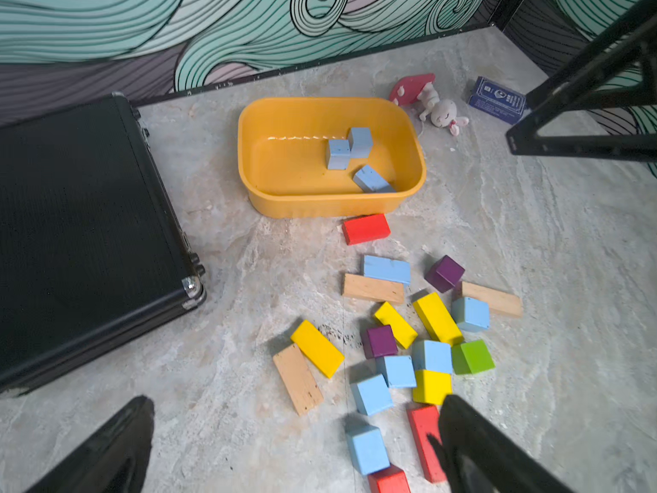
To bring the tool in line with the brick at <316, 347>, nudge it right.
When the blue cube at <373, 397> and the yellow tray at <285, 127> are compared by distance to the fingertips, the closer is the blue cube.
The side offset from the fingertips to the tan plank at <290, 362> works out to 0.005 m to the left.
The camera depth at the brick at <316, 347> is 0.326 m.
The camera depth at the tan plank at <290, 362> is 0.303 m.
